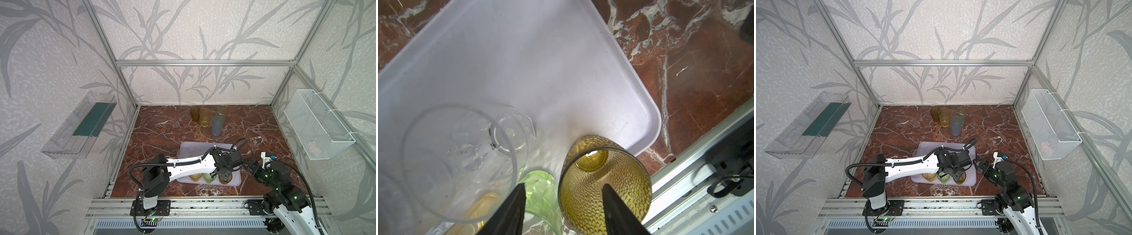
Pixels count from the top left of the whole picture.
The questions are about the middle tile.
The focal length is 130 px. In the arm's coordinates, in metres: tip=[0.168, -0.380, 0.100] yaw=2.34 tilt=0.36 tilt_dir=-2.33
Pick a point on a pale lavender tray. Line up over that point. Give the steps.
Pale lavender tray: pixel (520, 61)
Where the gripper would land: (564, 185)
Gap right in the picture: about -0.057 m
Gap up in the picture: about 0.109 m
Picture right, in the arm's axes = (cos(yaw), sin(yaw)) = (cos(2.34), sin(2.34)) = (-0.696, 0.718)
Picture up, in the arm's axes = (-sin(yaw), cos(yaw)) = (-0.718, -0.696)
Move = gap right * picture right + gap up * picture up = -0.057 * (-0.696, 0.718) + 0.109 * (-0.718, -0.696) = (-0.039, -0.117) m
New position = tip + move = (0.168, -0.380) + (-0.039, -0.117) = (0.129, -0.497) m
Length of the move = sqrt((-0.039)^2 + (-0.117)^2) = 0.123 m
Lined up before the move (within 0.02 m)? 0.123 >= 0.02, so no
